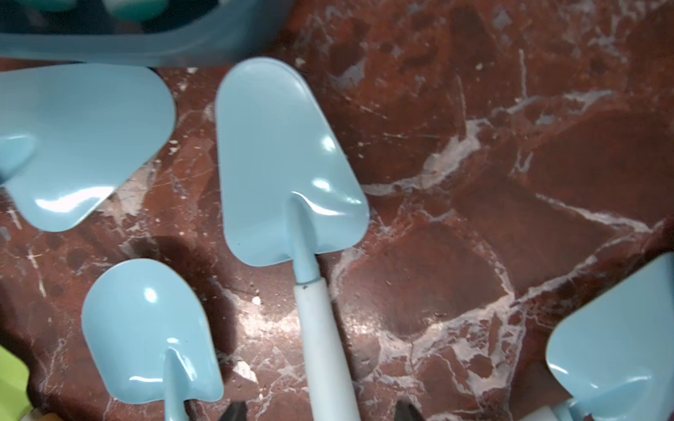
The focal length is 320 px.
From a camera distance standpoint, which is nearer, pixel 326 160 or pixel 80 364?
pixel 326 160

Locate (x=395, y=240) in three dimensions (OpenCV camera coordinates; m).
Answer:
(0.030, 0.015, 0.174)

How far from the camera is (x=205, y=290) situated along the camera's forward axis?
0.181 meters

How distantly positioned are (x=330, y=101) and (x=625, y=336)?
0.576ft

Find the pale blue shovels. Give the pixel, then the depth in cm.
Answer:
[292, 165], 16.0 cm

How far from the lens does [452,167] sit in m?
0.167

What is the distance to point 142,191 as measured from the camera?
0.571 feet

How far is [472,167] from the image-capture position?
6.58 inches

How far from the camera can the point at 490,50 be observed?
0.521 ft

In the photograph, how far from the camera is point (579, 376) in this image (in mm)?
158

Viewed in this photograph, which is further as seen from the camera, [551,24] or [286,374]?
[286,374]

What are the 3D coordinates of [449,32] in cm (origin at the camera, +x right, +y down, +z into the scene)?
(5.1, -7.6, 15.8)

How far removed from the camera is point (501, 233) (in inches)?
6.77

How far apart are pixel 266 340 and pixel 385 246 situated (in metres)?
0.086

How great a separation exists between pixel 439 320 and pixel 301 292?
79 mm

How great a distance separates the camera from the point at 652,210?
0.169m
